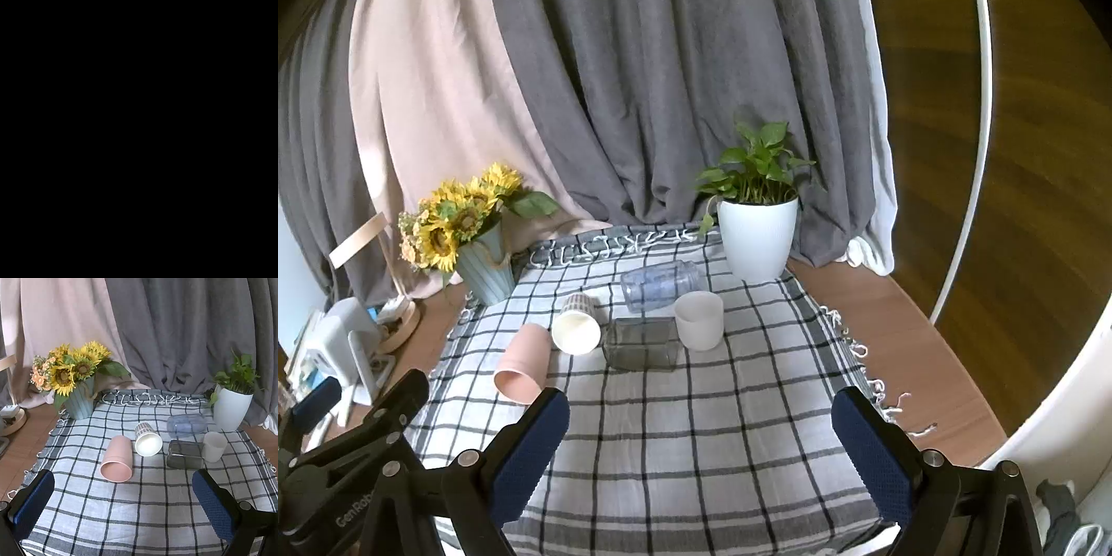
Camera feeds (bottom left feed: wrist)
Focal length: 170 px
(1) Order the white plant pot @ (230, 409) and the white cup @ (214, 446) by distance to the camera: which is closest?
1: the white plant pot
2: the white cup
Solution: 2
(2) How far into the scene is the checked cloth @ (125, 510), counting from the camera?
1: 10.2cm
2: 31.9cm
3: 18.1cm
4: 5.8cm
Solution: 2
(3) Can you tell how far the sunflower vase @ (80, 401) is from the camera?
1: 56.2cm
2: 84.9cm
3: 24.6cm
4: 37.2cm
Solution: 1
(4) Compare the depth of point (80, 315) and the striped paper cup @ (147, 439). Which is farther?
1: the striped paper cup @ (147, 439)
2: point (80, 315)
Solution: 2
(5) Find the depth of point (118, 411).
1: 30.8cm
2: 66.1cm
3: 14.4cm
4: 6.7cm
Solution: 2
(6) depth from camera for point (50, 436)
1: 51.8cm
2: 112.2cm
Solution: 1
